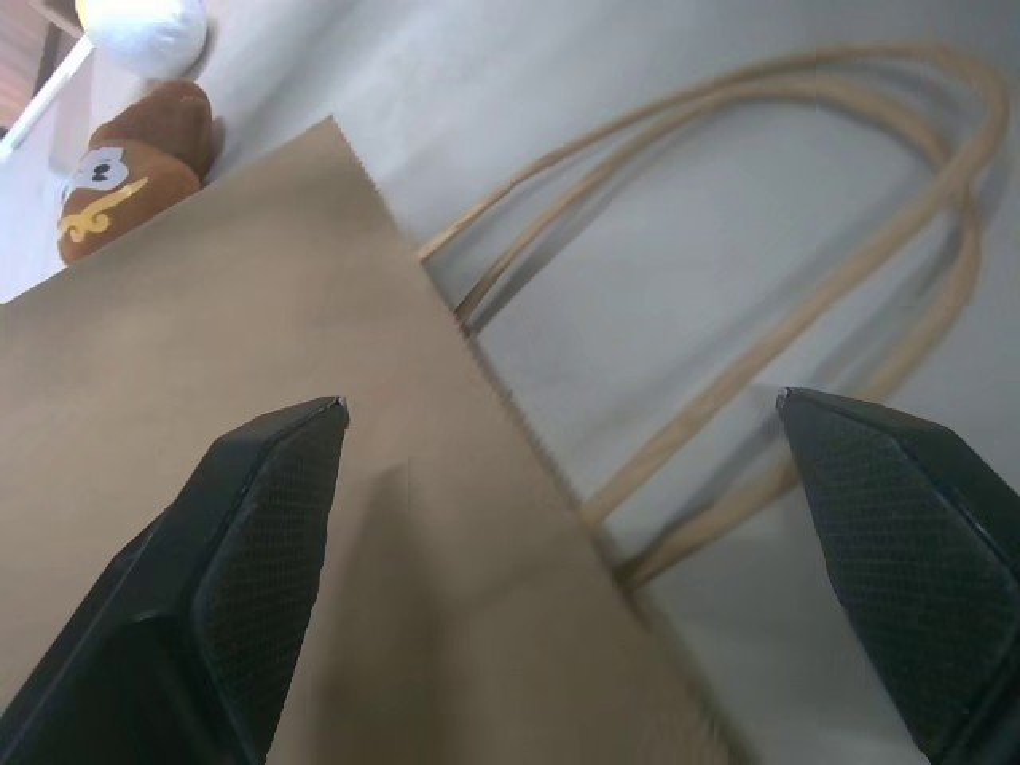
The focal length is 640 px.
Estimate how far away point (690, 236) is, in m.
0.129
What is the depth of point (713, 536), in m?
0.100
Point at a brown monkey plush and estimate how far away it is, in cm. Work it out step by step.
Location: (147, 160)
Opposite edges: (59, 220), (211, 115)
Span in pixels = √((211 - 59)² + (220 - 115)²) = 185 px
Actual span ≈ 8.3 cm
Depth = focal length × actual span / span in pixels = 640 × 8.3 / 185 = 28.7 cm
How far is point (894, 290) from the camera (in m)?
0.103
